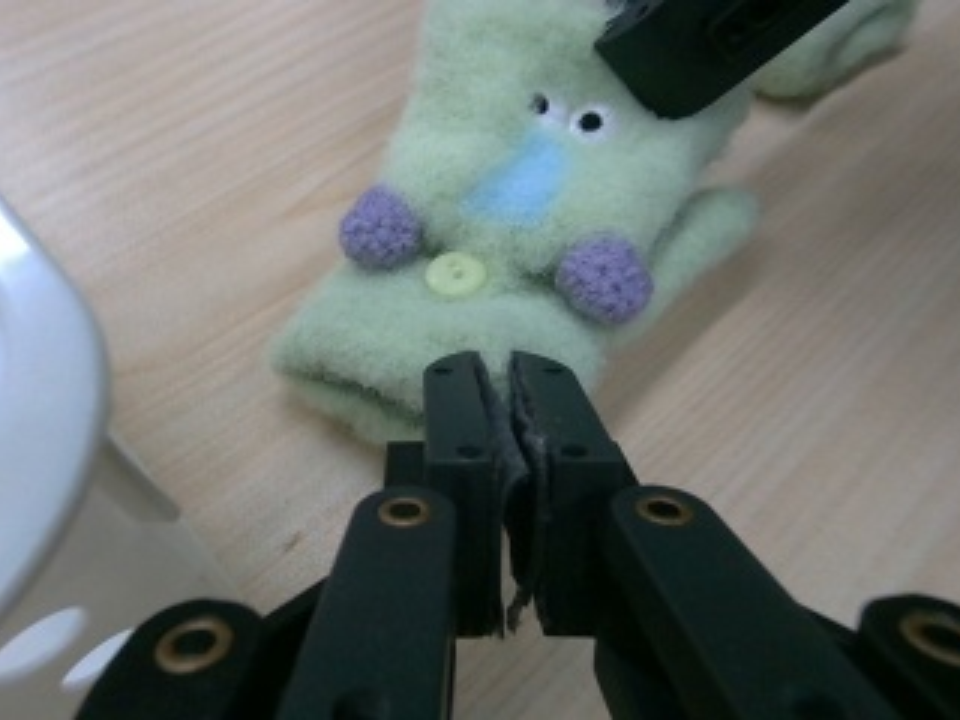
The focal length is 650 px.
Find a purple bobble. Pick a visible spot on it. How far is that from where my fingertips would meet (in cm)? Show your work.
Where the fingertips would meet: at (500, 397), depth ≈ 11.2 cm
Purple bobble: at (601, 274), depth ≈ 9.9 cm
Ahead = object depth - fingertip depth = 9.9 - 11.2 = -1.3 cm
Right of the fingertips ≈ 1.4 cm
Down from the fingertips ≈ -1.9 cm
Total distance = √(ahead² + right² + down²) = √((-1.3)² + 1.4² + (-1.9)²) = 2.7 cm
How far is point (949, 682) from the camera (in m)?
0.049
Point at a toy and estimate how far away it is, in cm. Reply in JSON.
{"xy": [535, 226], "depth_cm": 10.6}
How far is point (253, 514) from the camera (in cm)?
12.4
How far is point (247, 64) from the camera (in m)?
0.201
